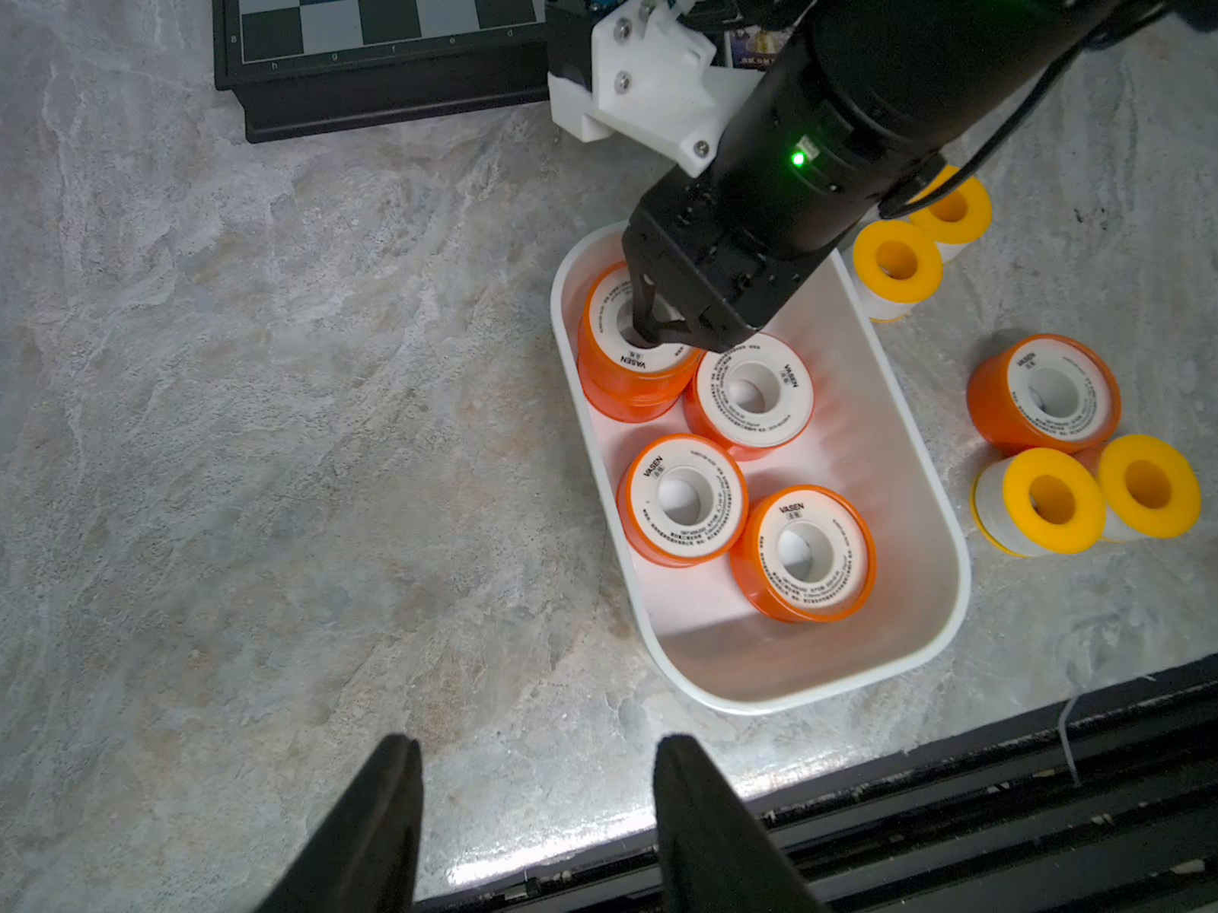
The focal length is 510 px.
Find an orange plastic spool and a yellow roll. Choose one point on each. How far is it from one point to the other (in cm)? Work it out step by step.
Orange plastic spool: at (1042, 391), depth ≈ 32.6 cm
Yellow roll: at (1037, 496), depth ≈ 30.9 cm
Gap in the image plane ≈ 6.5 cm
Depth gap = 32.6 - 30.9 = 1.7 cm
Distance = sqrt(gap in the image plane^2 + depth gap^2) = sqrt(6.5^2 + 1.7^2) = 6.7 cm
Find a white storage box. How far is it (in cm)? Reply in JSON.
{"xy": [747, 663], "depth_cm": 28.2}
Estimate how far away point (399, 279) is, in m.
0.347
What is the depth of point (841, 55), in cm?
14.0
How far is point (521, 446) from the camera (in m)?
0.320
